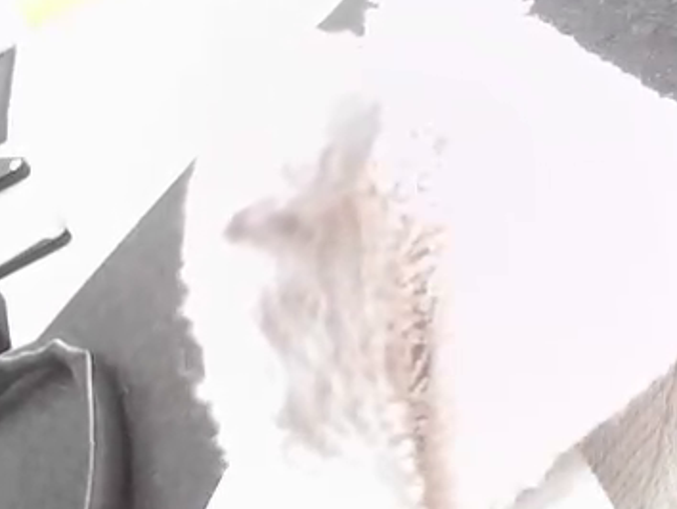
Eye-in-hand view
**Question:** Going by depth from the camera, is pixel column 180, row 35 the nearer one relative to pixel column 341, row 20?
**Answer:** nope

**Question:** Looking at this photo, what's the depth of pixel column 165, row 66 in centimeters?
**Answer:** About 53.0 cm from the camera.

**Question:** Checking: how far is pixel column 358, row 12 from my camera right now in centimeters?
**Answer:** Roughly 39.4 cm.

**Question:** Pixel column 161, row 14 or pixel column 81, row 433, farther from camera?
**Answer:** It's pixel column 161, row 14.

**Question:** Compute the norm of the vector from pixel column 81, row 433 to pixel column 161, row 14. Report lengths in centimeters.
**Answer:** About 27.7 cm, straight-line.

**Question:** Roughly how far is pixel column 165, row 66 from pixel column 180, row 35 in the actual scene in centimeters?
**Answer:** I'd say 2.1 cm.

